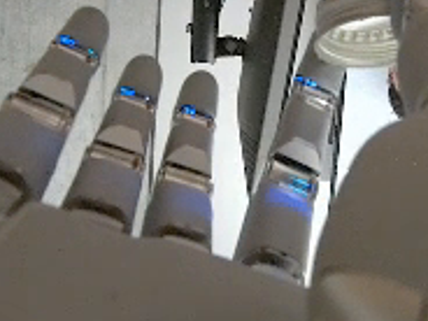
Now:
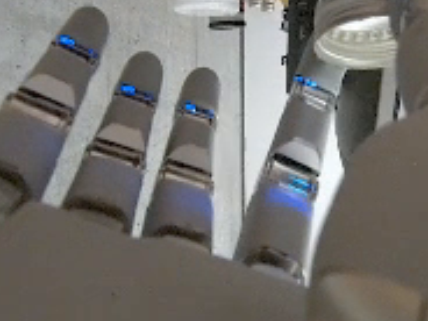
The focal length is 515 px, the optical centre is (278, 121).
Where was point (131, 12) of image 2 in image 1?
out of view
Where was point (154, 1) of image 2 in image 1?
out of view
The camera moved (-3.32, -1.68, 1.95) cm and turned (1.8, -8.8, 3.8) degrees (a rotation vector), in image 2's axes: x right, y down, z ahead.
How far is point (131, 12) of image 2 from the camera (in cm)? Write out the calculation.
In image 1: out of view, so can't triangulate
Depth ≈ 99.9 cm
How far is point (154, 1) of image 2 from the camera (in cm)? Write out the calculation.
In image 1: out of view, so can't triangulate
Depth ≈ 113.1 cm
